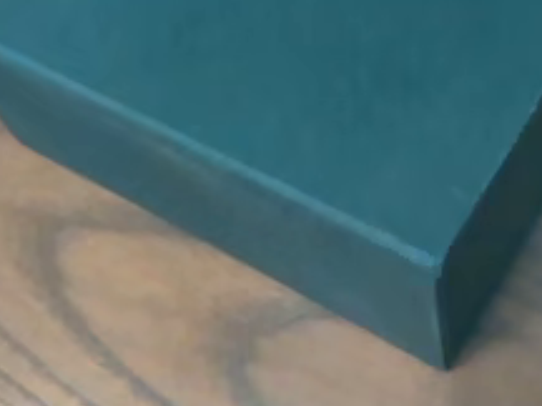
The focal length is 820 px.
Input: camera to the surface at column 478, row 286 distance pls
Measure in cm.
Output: About 24.2 cm.
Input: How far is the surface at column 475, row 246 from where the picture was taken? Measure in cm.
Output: Somewhere near 21.5 cm.
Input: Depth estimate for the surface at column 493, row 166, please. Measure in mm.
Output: About 203 mm.
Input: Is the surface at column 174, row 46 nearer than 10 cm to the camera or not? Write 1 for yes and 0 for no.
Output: 0
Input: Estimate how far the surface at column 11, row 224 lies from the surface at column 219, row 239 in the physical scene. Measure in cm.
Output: Approximately 9.7 cm.
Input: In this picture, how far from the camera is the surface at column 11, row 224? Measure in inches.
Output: Somewhere near 13.2 in.
